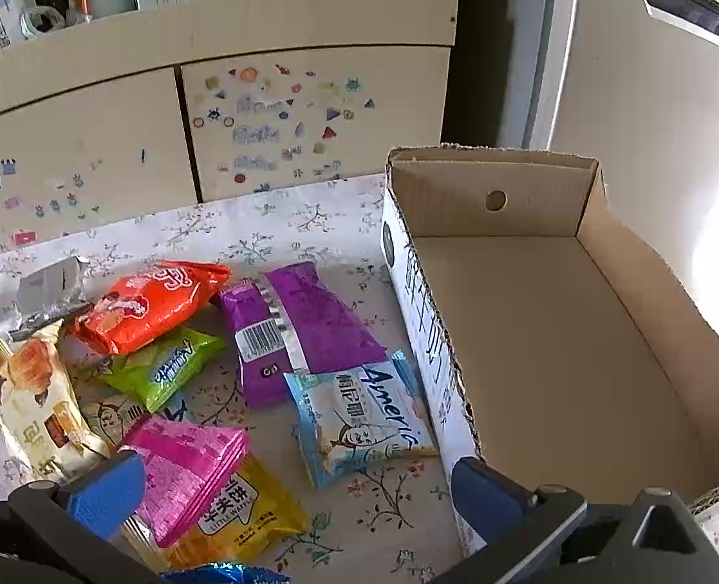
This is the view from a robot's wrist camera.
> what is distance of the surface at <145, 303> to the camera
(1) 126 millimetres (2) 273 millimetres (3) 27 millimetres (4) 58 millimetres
2
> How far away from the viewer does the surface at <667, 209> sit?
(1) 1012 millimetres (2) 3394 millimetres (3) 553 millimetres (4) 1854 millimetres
3
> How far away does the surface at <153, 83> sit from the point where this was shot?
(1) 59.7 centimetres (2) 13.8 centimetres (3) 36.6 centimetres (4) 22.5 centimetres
3
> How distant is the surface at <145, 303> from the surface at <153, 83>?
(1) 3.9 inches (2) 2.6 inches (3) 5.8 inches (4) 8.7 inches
4
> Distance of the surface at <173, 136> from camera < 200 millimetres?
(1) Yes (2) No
2
